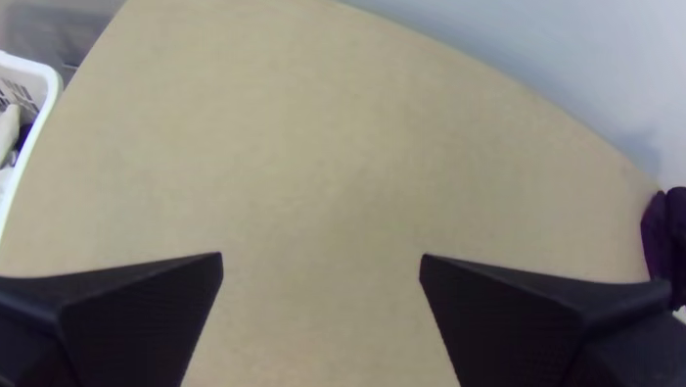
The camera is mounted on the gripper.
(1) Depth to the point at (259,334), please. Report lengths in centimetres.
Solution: Around 27.2 centimetres.
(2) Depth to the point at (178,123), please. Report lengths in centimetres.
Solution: Around 30.2 centimetres.
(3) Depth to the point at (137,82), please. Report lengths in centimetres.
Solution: Around 29.9 centimetres.
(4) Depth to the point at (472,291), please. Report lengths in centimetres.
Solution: Around 8.1 centimetres.
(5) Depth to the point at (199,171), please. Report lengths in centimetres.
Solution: Around 29.6 centimetres.
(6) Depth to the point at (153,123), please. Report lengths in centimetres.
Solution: Around 29.4 centimetres.
